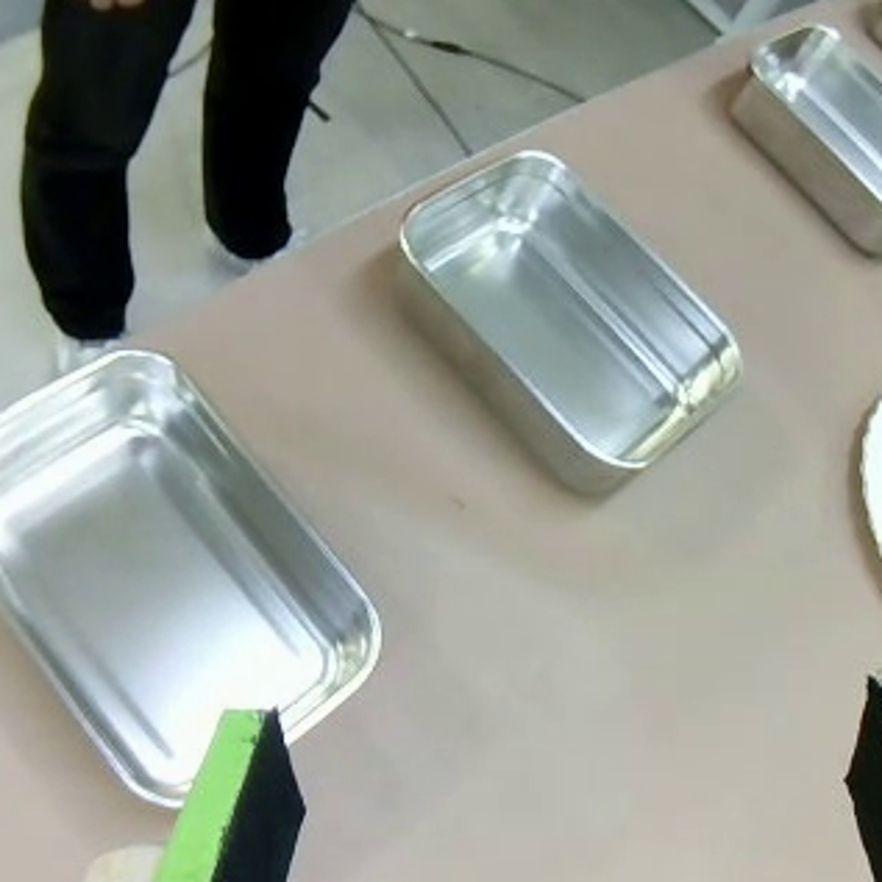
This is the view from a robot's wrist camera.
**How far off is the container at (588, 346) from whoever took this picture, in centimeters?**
Around 59.2 cm

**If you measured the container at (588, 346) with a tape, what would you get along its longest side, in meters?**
Around 0.190 m

